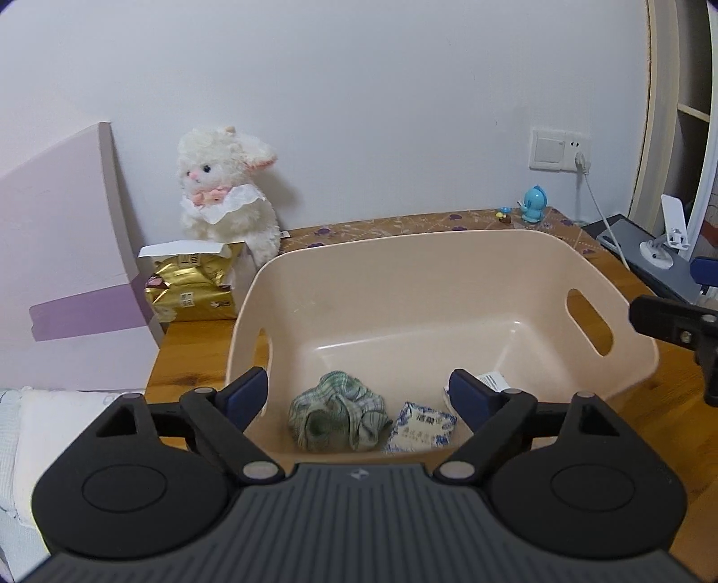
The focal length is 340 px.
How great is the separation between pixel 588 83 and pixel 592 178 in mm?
237

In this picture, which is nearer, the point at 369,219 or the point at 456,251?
the point at 456,251

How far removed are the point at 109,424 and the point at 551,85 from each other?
0.77 meters

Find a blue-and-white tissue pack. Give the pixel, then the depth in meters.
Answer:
(422, 428), 0.255 meters

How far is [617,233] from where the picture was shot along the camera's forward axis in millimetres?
611

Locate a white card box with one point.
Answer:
[491,381]

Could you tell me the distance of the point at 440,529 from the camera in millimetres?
44

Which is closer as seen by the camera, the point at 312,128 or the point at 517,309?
the point at 517,309

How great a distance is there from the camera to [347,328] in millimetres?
360

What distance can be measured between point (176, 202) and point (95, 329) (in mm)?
320

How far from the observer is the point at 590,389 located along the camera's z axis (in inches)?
9.75

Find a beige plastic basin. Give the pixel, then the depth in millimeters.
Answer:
[448, 255], 326 millimeters

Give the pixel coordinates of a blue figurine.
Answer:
(533, 204)

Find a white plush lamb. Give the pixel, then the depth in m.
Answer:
[224,192], 0.442 m

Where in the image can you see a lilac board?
[59,250]

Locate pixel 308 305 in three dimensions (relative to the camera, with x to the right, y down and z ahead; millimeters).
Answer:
(-52, 13, 336)

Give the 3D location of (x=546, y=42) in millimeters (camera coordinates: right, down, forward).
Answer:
(366, -490, 441)

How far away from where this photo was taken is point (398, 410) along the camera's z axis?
0.978 feet

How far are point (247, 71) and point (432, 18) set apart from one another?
12.70 inches

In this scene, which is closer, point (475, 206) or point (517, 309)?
point (517, 309)

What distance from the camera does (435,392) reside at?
1.013 ft

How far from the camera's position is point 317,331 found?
0.35 meters

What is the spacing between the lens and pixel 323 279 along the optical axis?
1.063 ft
